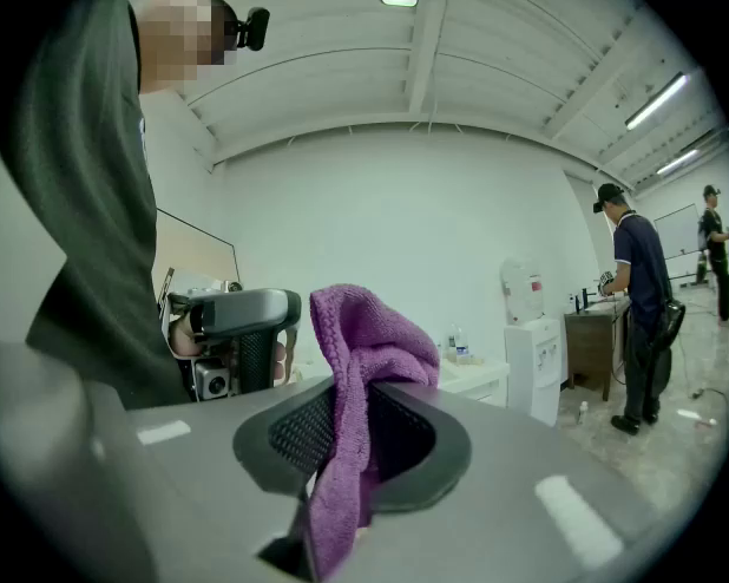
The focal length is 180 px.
Check: the purple cloth at (368, 339) nearer than 0.046 meters to camera? -> no
dist pixel (250, 261) to the purple cloth at (368, 339) in metres? No need to be exact. -> Looks like 1.4 meters.
What's the range from the camera to pixel (322, 277) in metres? No need to be exact. -> Roughly 1.2 meters.
Between pixel (322, 277) and pixel (375, 185), what's the distance in metres? No need to be exact. -> 0.8 meters
What's the z-distance of pixel (372, 125) from the camera in metres? No need to be exact. -> The depth is 1.4 meters.
